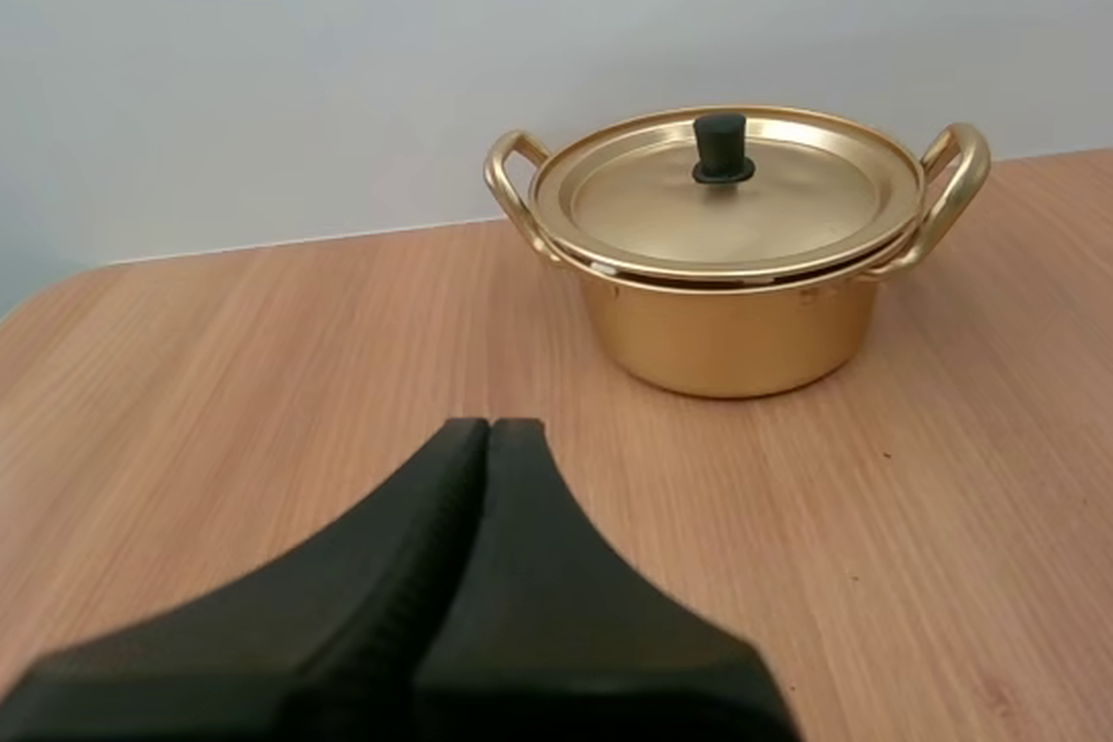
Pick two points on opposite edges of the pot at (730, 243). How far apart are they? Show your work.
Real size ≈ 11.8 cm
Opposite edges: (734, 111), (750, 396)
Size in pixels = √((750 − 734)² + (396 − 111)²) = 285 px
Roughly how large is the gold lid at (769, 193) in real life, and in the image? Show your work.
Real size ≈ 16.3 cm
Opposite edges: (531, 193), (922, 193)
Size in pixels = 922 − 531 = 391 px
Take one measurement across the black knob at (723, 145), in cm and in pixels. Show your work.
Real size ≈ 2.9 cm
Opposite edges: (723, 113), (723, 182)
Size in pixels = 182 − 113 = 69 px
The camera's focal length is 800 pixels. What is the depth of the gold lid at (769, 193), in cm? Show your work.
Distance from the camera = focal length × real size / size in pixels = 800 × 16.3 / 391 = 33.4 cm
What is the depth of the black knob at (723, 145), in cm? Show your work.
Distance from the camera = focal length × real size / size in pixels = 800 × 2.9 / 69 = 33.6 cm
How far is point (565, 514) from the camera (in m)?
0.089
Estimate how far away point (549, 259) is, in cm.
32.4
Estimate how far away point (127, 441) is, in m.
0.353
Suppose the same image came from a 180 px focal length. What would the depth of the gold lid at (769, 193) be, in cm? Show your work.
Distance from the camera = focal length × real size / size in pixels = 180 × 16.3 / 391 = 7.5 cm
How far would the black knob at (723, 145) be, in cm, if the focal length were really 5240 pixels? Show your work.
Distance from the camera = focal length × real size / size in pixels = 5240 × 2.9 / 69 = 220.2 cm
